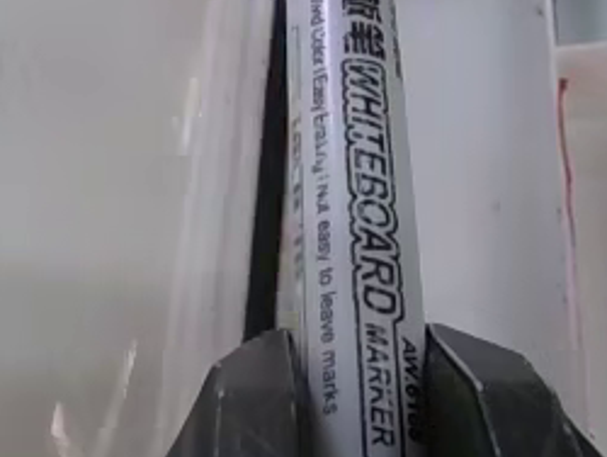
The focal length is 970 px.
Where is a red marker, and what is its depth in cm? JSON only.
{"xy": [358, 244], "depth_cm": 9.5}
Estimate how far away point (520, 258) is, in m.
0.148
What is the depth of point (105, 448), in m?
0.136
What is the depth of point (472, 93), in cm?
16.3
